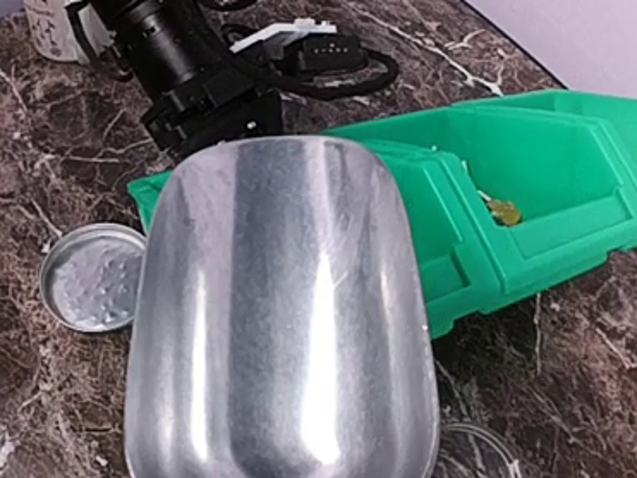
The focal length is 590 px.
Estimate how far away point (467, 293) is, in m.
0.244
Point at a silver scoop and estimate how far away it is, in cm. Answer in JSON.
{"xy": [284, 404], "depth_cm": 10.3}
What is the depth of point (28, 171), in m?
0.441
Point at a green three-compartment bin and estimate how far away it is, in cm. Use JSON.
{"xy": [601, 172], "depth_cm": 29.1}
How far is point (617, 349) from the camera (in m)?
0.416
